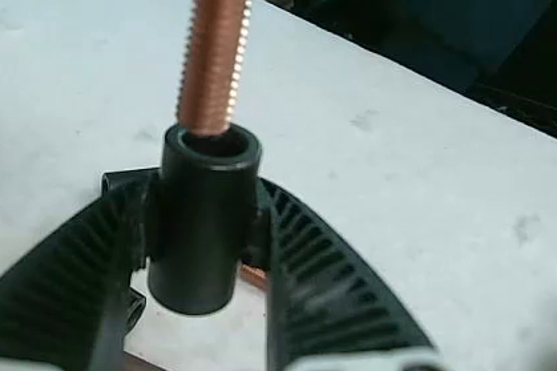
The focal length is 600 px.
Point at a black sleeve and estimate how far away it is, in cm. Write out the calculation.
Position in the image: (204, 228)
Endpoints: (147, 209), (253, 228)
Apparent span = sqrt((253 - 147)**2 + (228 - 209)**2) = 108 px
Actual span ~ 2.2 cm
Distance = focal length * actual span / apparent span = 600 * 2.2 / 108 = 12.2 cm
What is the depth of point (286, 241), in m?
0.110
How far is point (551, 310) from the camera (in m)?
0.283
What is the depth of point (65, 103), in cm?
35.1
